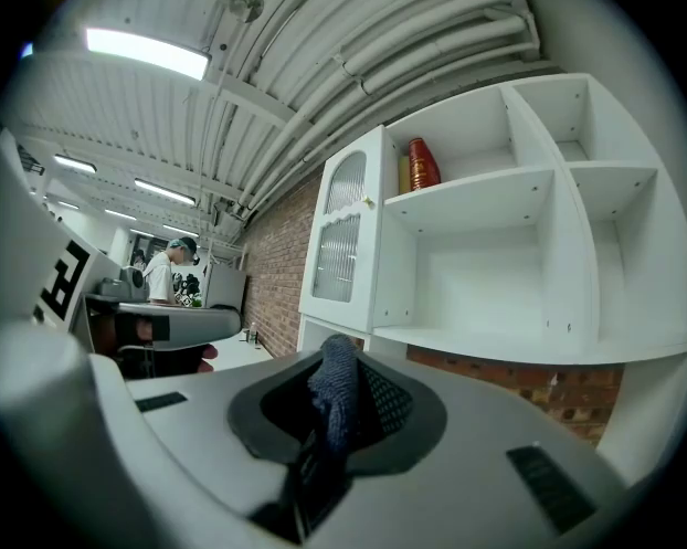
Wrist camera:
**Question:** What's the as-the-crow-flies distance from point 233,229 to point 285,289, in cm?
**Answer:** Around 335.6 cm

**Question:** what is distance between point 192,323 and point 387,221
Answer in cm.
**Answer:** Around 43.3 cm

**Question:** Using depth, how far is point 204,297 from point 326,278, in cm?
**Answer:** Around 215.5 cm

